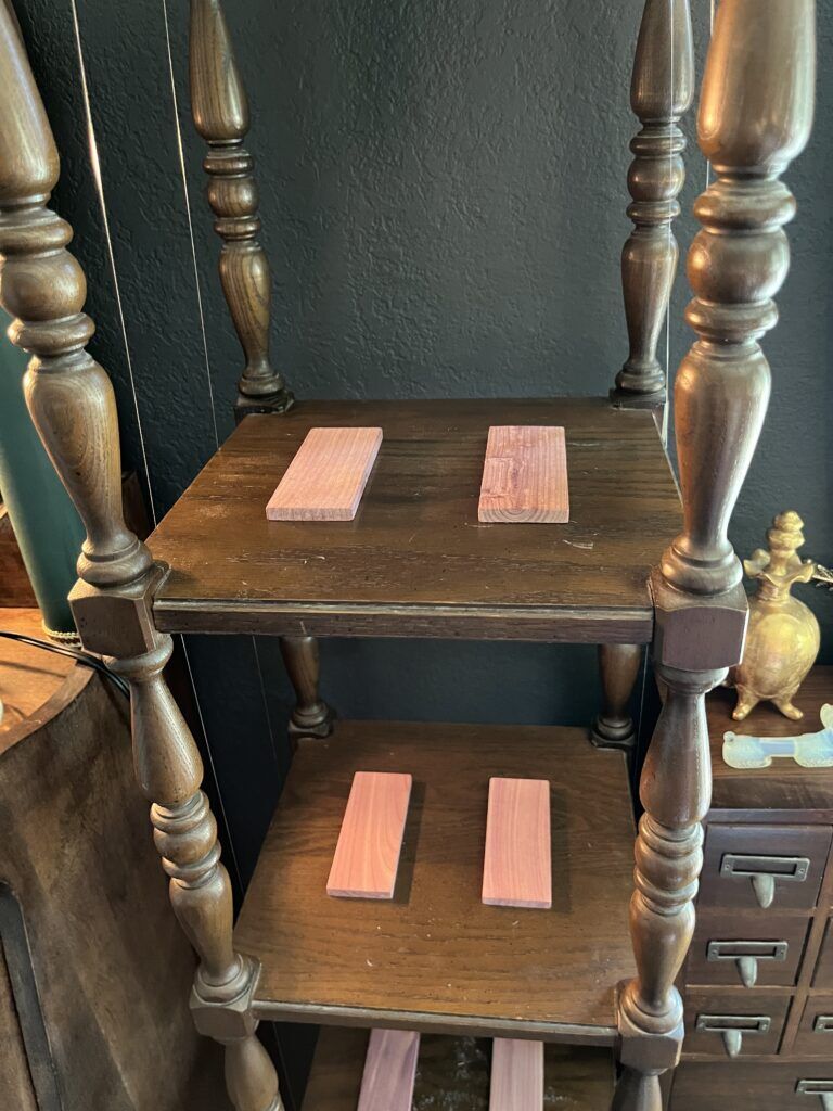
To pick up the pink cedar plank at (x=517, y=844), how wide is it across, in centimetres? Answer in a sentence.
Answer: I'd say 6 cm.
Distance of the pink cedar plank at (x=517, y=844) from the lens, in centimetres? Answer in a sentence.
Answer: That's 131 cm.
Estimate the lower wooden shelf at (x=443, y=892)'s real width, not how big it looks in the image. In centimetres, please. Tell me briefly.
Answer: Best guess: 36 cm.
